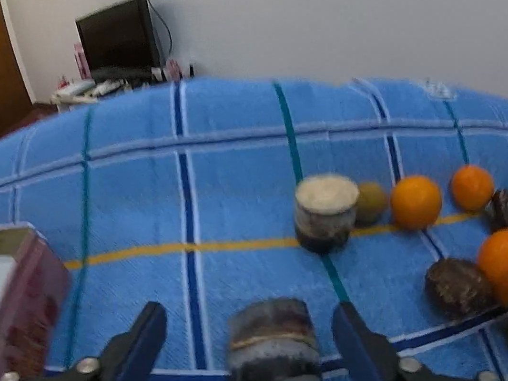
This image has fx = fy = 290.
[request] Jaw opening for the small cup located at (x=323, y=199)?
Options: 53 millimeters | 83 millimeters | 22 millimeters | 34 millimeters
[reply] 34 millimeters
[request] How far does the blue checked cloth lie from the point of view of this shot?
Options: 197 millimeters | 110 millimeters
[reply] 197 millimeters
